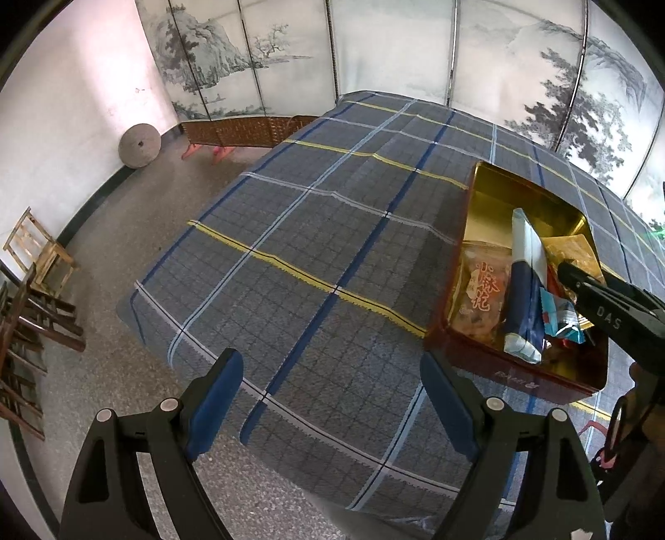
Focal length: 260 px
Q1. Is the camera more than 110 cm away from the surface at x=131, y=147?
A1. yes

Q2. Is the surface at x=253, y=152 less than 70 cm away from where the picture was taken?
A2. no

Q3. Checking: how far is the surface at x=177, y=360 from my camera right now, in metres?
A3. around 0.198 m

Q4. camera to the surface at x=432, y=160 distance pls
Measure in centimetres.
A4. around 32.8 cm

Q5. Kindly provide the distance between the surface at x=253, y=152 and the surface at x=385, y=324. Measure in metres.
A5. around 1.796 m

